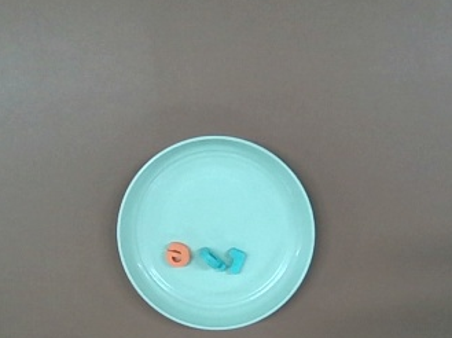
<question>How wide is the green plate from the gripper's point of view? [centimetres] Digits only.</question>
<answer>19.9</answer>
